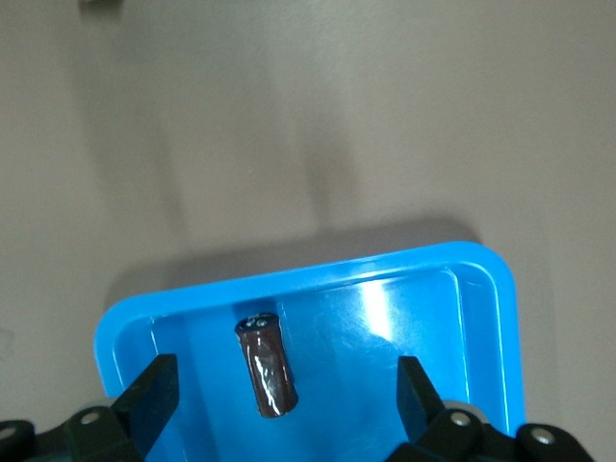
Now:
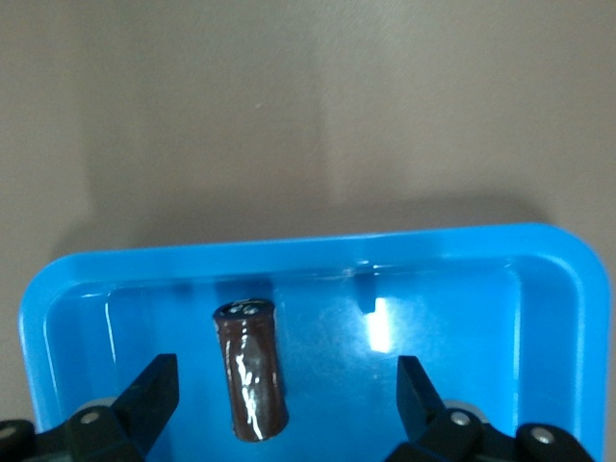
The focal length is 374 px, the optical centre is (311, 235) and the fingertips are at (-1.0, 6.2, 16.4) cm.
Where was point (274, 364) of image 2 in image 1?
[283, 360]
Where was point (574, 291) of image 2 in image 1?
[491, 285]
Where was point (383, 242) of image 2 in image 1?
[353, 265]
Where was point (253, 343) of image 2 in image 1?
[266, 347]
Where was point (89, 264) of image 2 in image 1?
[138, 304]
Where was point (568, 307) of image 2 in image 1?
[488, 298]
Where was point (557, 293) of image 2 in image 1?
[480, 287]
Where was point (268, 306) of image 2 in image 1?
[274, 318]
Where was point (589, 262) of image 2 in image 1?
[498, 265]
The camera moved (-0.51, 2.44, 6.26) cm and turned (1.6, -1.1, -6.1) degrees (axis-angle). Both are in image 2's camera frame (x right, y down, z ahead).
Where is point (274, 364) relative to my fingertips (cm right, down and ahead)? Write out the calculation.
Same point in image 1: (283, 360)
Lens distortion: small
With the camera's turn undone = (283, 360) rotated by (-1.6, 1.1, 6.1) degrees = (276, 368)
Shift in y = 368 − 364 = 4 px, too small to triangulate
Depth ≈ 17.7 cm
Right of the camera = (x − centre x) × depth ÷ focal length = (274 − 311) × 17.7 ÷ 374 = -1.8 cm
Down from the camera = (y − centre y) × depth ÷ focal length = (364 − 235) × 17.7 ÷ 374 = 6.1 cm
Offset = (right, down, depth) − fingertips = (-1.8, 6.1, 17.7) − (-1.0, 6.2, 16.4) = (-0.8, -0.1, 1.3) cm
Between the fingers? maybe
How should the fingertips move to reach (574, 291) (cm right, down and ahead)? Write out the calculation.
Same point in image 1: (491, 285)
Lens distortion: small
With the camera's turn undone = (491, 285) rotated by (-1.6, 1.1, 6.1) degrees = (494, 316)
Shift in x = 494 − 574 = -80 px
Pixels from centre = 494 − 311 = 183 px
Depth = (focal length × move right − pixels from centre × move ahead) ÷ shift = (374 × (-0.51) − 183 × 6.26) ÷ (-80) = (-190.74 − 1145.58) ÷ (-80) = -1336.32 ÷ (-80) = 16.7 cm
Right of the camera ≈ 11.9 cm
Down from the camera ≈ 2.5 cm
Offset = (right, down, depth) − fingertips = (11.9, 2.5, 16.7) − (-1.0, 6.2, 16.4) = (12.9, -3.7, 0.3) cm
Between the fingers? no
